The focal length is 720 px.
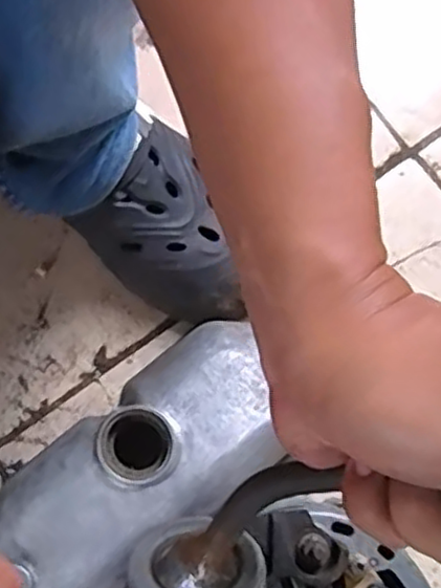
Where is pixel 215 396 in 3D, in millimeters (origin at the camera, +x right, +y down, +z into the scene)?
(-4, 66, 454)

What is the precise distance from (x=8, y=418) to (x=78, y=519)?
0.402 ft

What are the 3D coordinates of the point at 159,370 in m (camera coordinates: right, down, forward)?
(-0.041, 0.051, 0.470)

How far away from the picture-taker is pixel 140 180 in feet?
1.596

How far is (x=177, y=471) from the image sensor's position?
0.436 meters

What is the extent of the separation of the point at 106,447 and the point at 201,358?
0.083 meters

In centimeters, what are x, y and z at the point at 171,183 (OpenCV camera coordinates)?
(-3.5, -7.5, 50.1)

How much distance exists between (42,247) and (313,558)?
0.318 metres

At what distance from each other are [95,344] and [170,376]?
0.311 ft

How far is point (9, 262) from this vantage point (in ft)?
1.778

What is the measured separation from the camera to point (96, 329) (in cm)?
53.7

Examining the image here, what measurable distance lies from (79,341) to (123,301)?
4.5 centimetres

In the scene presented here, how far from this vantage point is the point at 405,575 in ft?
1.174

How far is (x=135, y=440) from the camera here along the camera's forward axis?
456 millimetres

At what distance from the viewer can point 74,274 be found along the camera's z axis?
54.3cm

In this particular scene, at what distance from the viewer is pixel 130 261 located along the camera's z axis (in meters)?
0.516

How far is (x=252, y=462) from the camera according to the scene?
0.437 m
